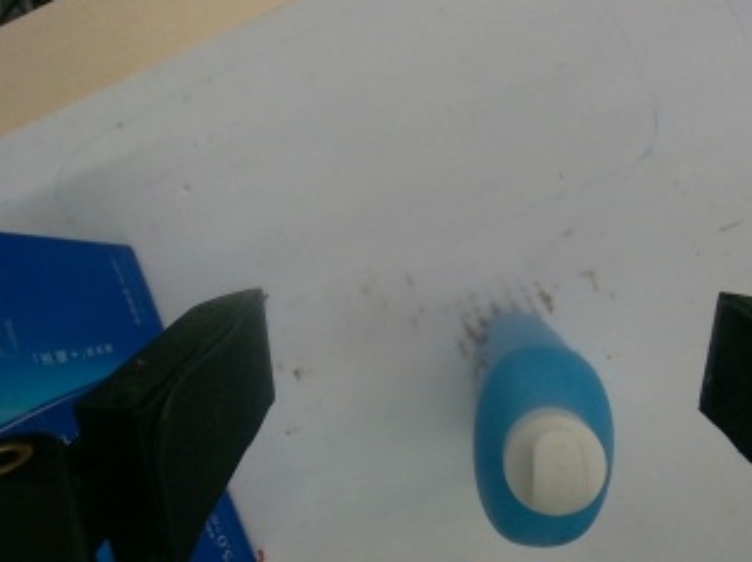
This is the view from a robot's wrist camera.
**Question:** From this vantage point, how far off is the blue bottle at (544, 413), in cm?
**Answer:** 16.8

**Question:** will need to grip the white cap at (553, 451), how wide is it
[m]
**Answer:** 0.031

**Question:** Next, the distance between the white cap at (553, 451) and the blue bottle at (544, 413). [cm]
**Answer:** 1.3

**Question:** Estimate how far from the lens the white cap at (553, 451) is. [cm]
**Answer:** 15.8

